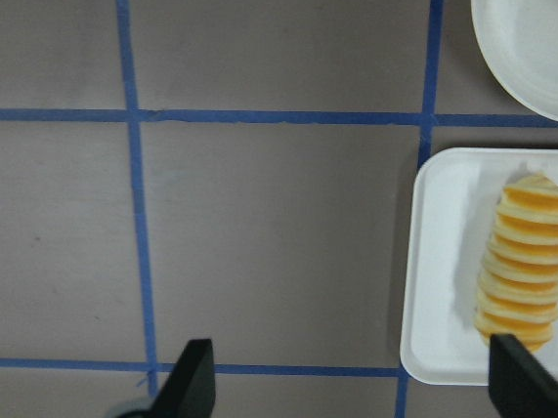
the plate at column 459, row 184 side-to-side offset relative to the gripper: 10.7 cm to the right.
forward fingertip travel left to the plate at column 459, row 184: 22.0 cm.
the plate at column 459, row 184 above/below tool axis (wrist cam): 3.3 cm up.
